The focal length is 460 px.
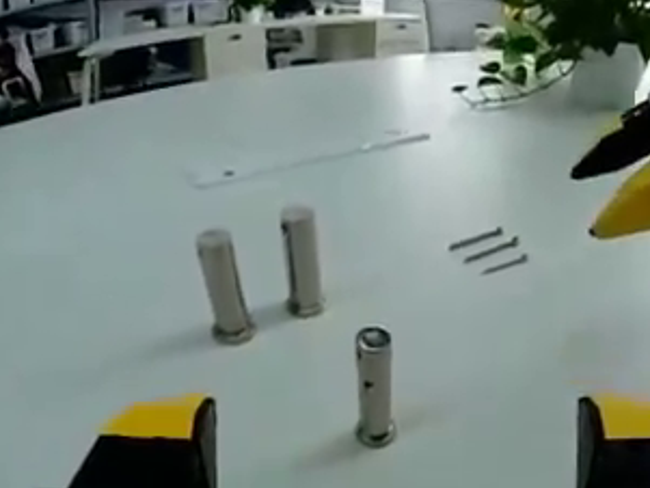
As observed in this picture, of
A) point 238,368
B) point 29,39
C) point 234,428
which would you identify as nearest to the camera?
point 234,428

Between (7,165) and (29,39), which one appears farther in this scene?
(29,39)

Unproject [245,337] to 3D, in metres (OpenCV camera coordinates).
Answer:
(-0.047, 0.055, 0.260)

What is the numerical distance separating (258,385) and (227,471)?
5.5 centimetres

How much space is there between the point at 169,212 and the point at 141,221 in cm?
2.8

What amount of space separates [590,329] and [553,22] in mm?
643

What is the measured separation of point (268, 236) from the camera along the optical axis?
1.192ft

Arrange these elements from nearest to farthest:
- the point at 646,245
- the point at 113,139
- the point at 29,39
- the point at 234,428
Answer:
the point at 234,428
the point at 646,245
the point at 113,139
the point at 29,39

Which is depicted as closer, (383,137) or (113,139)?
(383,137)

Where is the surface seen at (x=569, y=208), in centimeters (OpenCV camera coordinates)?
(22.1, -3.0, 37.5)

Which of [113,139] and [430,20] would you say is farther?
[430,20]

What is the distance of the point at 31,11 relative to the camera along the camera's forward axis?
374.5cm

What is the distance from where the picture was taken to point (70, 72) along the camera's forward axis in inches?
159.96

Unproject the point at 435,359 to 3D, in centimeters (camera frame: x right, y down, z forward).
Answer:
(5.8, 6.4, 23.9)

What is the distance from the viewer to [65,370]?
0.238m

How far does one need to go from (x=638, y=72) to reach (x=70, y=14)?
5199mm

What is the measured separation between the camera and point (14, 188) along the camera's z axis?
49.0 centimetres

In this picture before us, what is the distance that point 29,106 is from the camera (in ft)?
11.544

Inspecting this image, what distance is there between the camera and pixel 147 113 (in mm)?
750

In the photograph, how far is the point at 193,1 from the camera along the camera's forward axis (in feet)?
14.834

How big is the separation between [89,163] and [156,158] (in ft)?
0.342

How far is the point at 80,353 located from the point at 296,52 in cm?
425.8

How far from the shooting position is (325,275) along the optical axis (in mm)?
314
